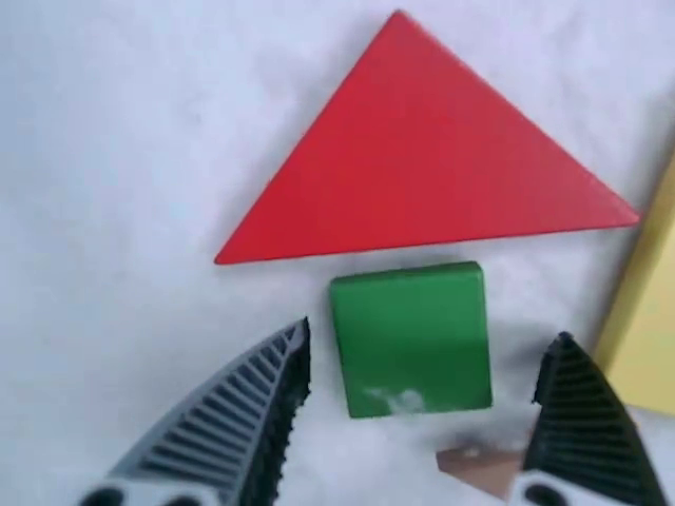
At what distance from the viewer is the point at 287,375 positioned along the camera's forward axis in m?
0.10

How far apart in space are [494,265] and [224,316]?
67mm

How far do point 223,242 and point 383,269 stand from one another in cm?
3.9

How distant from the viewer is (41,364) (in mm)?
129

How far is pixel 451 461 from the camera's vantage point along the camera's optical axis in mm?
123

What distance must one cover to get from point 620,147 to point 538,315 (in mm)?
42

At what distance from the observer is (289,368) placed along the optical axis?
0.10 metres

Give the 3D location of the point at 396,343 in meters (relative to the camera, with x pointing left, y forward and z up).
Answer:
(-0.014, 0.110, -0.021)

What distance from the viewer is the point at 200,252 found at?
11.7 cm

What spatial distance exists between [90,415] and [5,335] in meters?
0.03

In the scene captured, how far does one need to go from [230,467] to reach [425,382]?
0.05 metres

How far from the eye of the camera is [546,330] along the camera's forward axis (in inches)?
4.52

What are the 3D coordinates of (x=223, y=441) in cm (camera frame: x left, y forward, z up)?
(2.0, 8.4, -3.3)

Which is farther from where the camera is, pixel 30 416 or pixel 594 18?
pixel 30 416

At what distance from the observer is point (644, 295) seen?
103mm

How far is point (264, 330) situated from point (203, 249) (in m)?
0.03

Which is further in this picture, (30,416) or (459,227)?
(30,416)

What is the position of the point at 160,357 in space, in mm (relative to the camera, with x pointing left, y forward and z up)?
(46, 125, -27)

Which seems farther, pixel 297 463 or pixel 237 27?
pixel 297 463

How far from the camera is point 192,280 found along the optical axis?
119mm

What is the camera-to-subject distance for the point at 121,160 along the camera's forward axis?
11.3 centimetres
